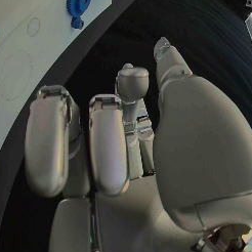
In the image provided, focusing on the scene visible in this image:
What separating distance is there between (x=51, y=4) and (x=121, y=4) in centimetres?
34.2

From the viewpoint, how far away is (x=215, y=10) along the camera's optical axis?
1336 mm

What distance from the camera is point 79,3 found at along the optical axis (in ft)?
0.67

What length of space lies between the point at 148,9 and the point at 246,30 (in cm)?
216.3

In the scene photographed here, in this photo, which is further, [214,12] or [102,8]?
[214,12]

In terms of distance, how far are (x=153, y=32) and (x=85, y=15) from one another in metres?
0.67

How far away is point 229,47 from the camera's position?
106.2 cm

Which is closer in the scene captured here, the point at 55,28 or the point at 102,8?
the point at 55,28

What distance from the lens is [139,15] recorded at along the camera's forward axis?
0.83 metres

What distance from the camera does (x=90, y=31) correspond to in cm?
34.3

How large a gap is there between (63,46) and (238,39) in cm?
201.4

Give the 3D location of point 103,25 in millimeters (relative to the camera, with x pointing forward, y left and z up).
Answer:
(400, 84, 252)

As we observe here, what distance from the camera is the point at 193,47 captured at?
2.873 feet

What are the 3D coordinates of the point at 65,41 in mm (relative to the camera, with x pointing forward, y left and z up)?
(261, 133, 133)

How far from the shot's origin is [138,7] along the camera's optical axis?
862 millimetres

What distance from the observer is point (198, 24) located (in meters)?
1.03
